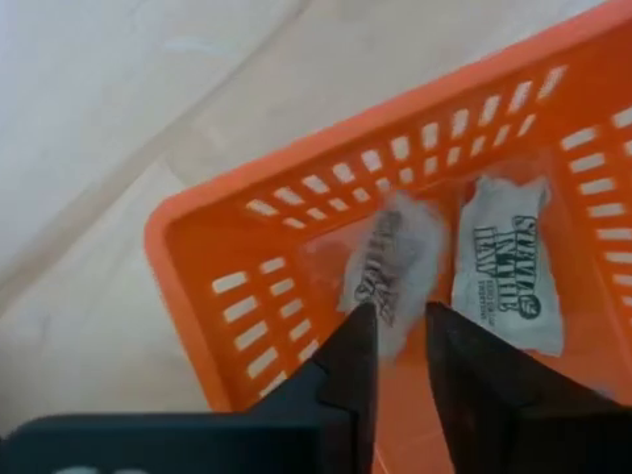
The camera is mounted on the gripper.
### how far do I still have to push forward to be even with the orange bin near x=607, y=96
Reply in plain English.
About 7 mm, forward only.

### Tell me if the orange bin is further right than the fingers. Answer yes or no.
Yes.

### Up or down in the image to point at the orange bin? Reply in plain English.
It has to go up to point at the orange bin.

